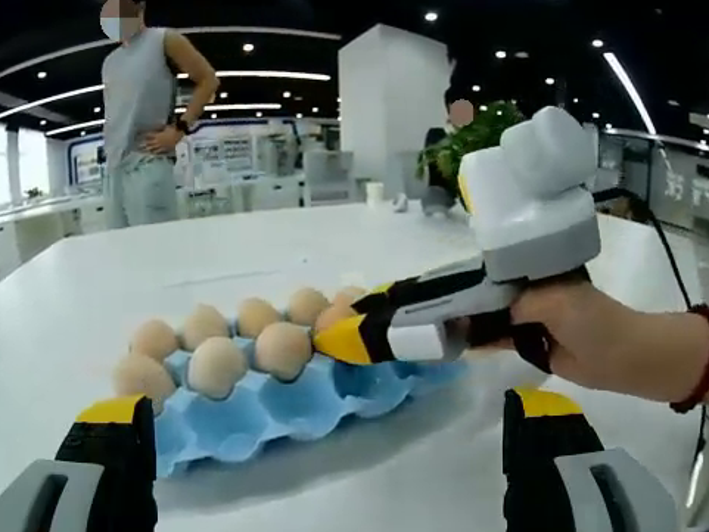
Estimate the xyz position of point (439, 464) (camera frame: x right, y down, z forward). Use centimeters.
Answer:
(5.6, 12.4, 16.2)

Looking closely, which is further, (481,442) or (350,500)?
(481,442)

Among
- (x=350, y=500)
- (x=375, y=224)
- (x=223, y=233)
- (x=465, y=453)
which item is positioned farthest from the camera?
(x=375, y=224)

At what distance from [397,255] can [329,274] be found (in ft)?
0.513

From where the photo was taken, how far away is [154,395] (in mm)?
156

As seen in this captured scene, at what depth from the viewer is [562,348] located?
0.484 feet

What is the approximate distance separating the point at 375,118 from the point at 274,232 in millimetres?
3034

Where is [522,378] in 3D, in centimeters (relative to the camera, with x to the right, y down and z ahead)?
(15.0, 9.9, 23.6)

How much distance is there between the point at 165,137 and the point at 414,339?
1.227 meters

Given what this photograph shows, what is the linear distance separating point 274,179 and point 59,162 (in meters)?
5.333

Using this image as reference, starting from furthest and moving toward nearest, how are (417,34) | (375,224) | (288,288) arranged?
(417,34)
(375,224)
(288,288)

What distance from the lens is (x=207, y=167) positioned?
301.3 cm

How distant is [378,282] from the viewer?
456 mm

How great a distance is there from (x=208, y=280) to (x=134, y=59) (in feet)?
3.686

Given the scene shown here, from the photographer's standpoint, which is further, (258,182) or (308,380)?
(258,182)

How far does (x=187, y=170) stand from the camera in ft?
8.817

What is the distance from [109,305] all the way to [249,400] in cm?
32.1

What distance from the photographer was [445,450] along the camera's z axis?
0.568 feet

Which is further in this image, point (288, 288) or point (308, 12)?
point (308, 12)

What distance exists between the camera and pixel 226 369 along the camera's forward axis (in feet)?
0.596

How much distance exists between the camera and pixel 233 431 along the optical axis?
0.162m

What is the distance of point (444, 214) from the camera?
1.033 meters

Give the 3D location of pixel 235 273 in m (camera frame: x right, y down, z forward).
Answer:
(-0.190, 0.013, 0.476)
